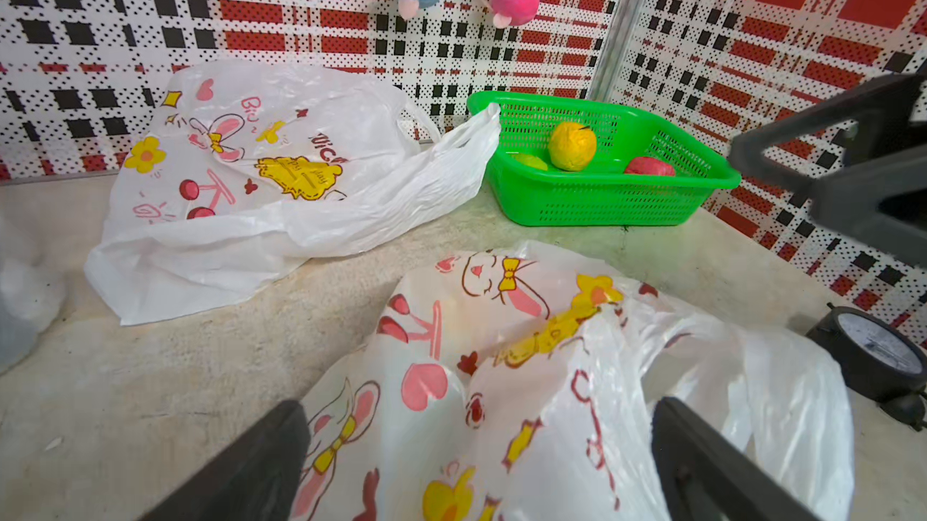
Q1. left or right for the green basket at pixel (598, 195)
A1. Right

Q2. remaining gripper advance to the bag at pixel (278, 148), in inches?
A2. 13.1 in

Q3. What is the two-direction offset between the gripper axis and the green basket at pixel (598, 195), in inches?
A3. Right 6.2 in, then down 4.1 in

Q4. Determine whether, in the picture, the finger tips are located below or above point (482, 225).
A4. Below

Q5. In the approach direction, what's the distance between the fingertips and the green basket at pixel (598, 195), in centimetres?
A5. 35.9 cm

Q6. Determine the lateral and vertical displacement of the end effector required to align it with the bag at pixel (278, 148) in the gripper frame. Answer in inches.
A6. Left 8.7 in, then down 1.5 in

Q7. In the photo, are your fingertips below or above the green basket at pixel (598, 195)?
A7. Below

